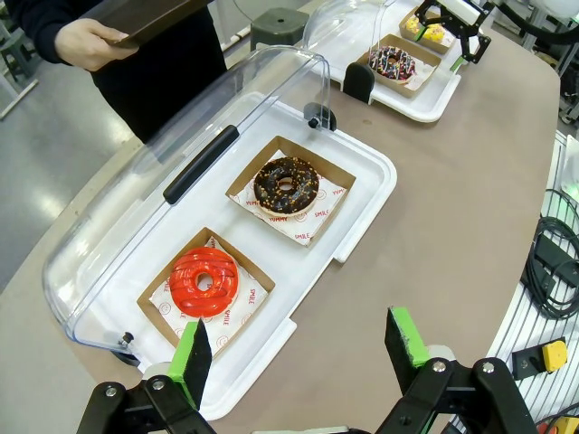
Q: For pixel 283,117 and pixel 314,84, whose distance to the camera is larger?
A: Pixel 283,117.
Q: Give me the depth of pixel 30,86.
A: 205.1 centimeters.
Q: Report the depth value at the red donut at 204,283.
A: 42.3 centimeters.
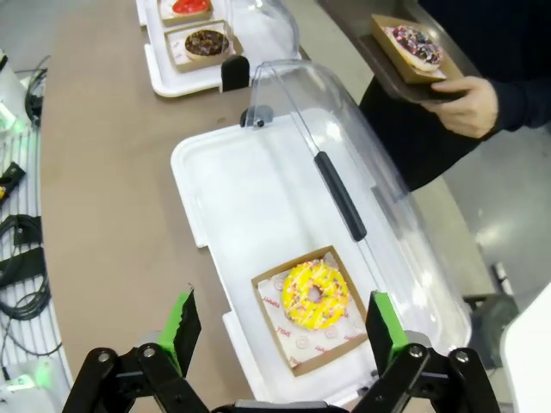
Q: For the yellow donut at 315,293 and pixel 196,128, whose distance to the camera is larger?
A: Pixel 196,128.
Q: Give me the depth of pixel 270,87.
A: 41.0 centimeters.
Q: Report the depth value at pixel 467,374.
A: 8.0 centimeters.
